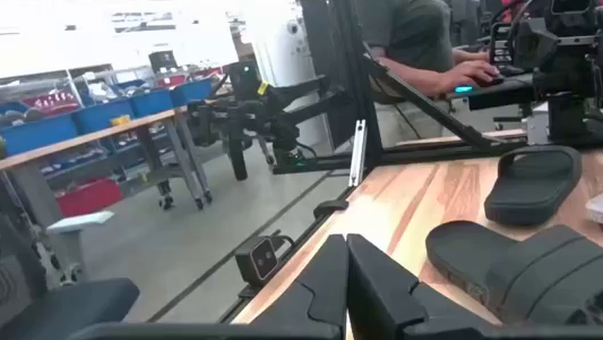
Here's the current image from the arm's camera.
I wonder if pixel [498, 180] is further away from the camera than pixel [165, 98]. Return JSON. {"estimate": false}
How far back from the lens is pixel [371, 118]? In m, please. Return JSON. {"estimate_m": 0.80}
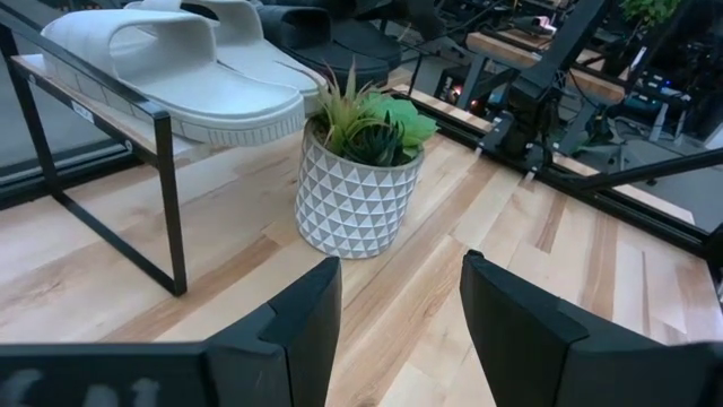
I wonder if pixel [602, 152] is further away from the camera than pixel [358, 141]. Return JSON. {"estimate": true}
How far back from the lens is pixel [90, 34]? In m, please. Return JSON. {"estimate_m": 0.25}
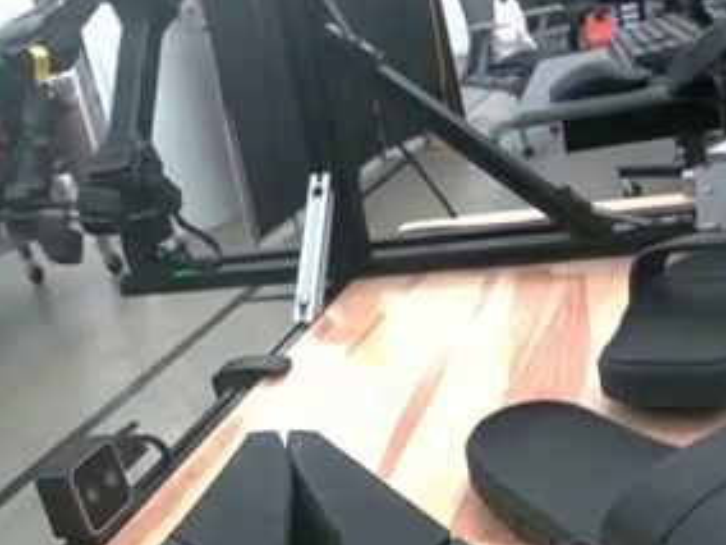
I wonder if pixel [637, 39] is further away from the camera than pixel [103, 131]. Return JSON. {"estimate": true}
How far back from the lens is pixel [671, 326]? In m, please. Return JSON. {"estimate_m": 0.55}
